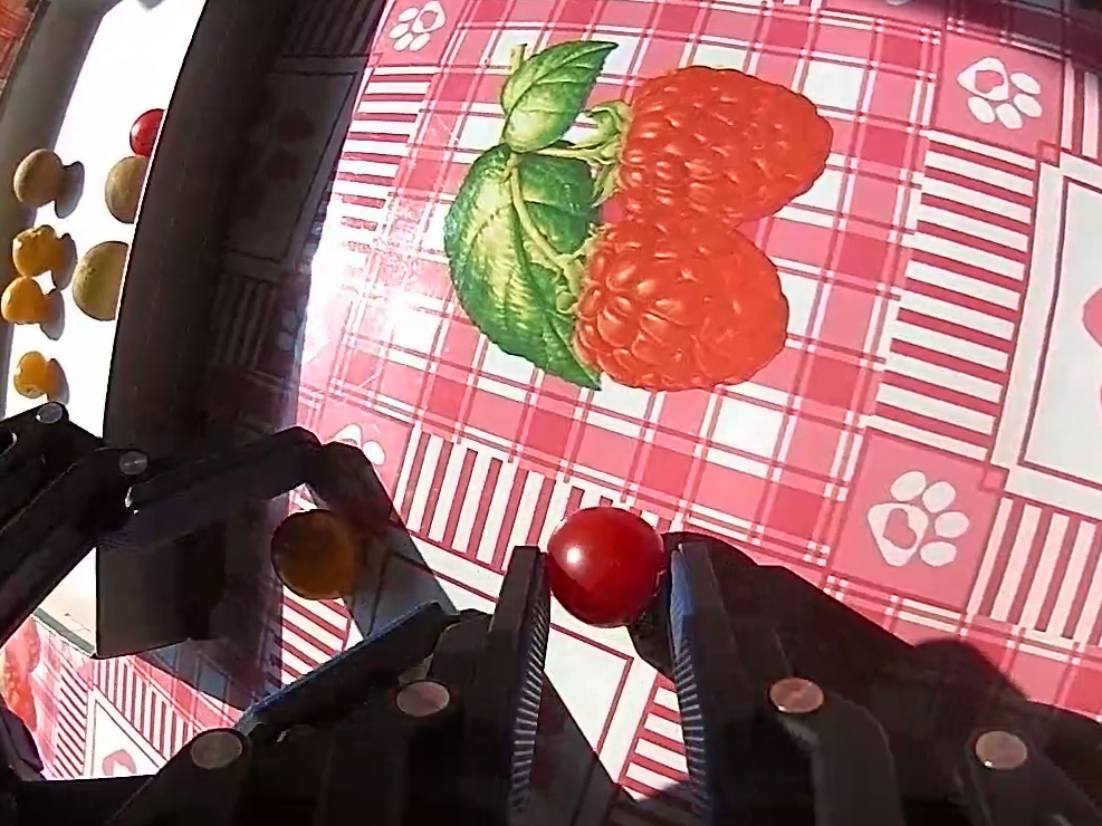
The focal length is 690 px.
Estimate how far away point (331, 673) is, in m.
0.120
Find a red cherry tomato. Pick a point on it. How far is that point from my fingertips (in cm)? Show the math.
Where the fingertips would meet: at (609, 583), depth ≈ 12.9 cm
Red cherry tomato: at (605, 565), depth ≈ 11.5 cm
Forward = object depth - fingertip depth = 11.5 - 12.9 = -1.4 cm
Right of the fingertips ≈ -0.1 cm
Down from the fingertips ≈ -0.7 cm
Total distance = sqrt(forward^2 + right^2 + down^2) = sqrt((-1.4)^2 + (-0.1)^2 + (-0.7)^2) = 1.6 cm
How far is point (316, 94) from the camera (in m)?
0.185
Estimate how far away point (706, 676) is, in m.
0.085
